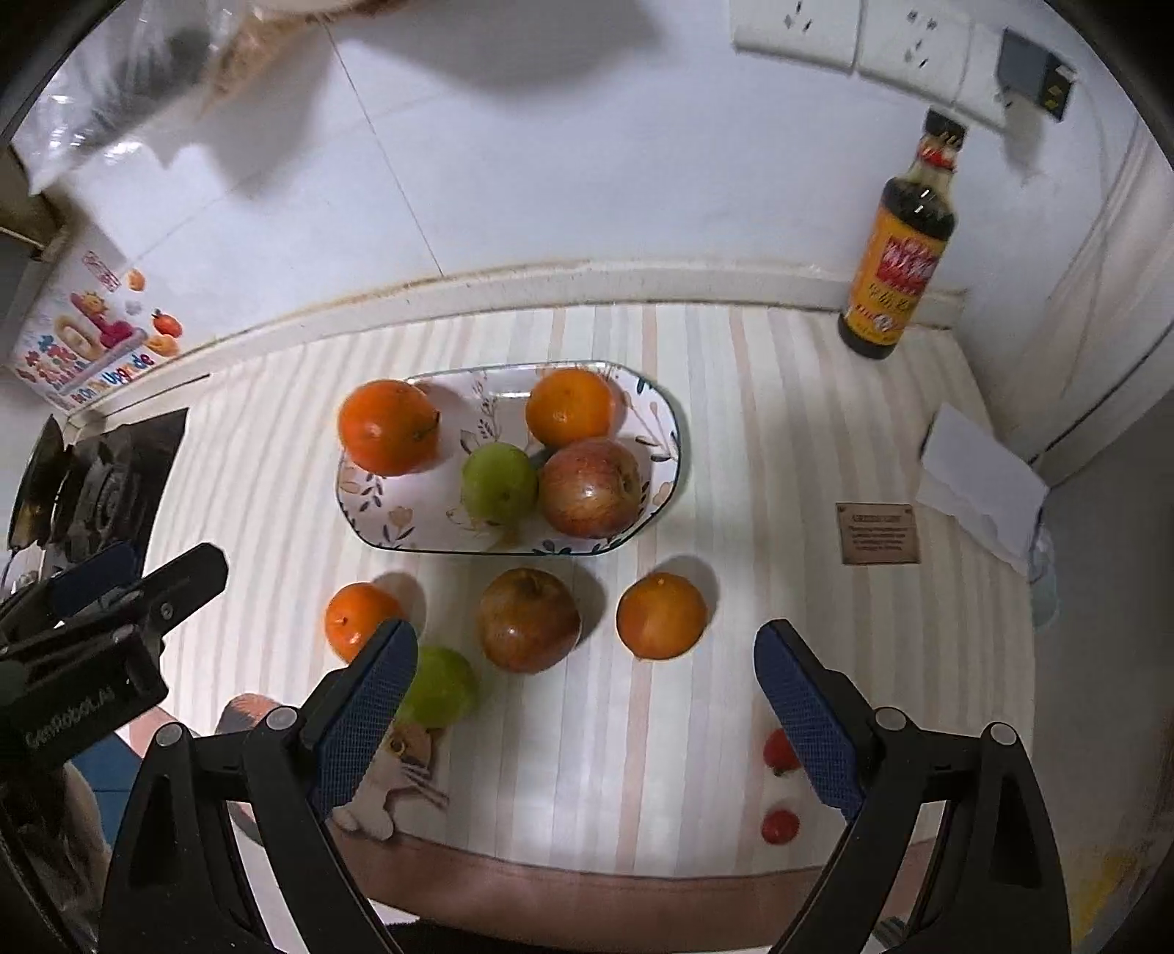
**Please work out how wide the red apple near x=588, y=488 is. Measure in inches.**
2.4

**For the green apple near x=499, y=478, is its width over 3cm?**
Yes.

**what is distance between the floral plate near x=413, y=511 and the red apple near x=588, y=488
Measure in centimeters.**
15.5

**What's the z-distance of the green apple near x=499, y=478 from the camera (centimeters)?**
28.5

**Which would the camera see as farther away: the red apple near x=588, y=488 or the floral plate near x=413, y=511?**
floral plate

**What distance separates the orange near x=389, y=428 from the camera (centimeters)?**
29.5

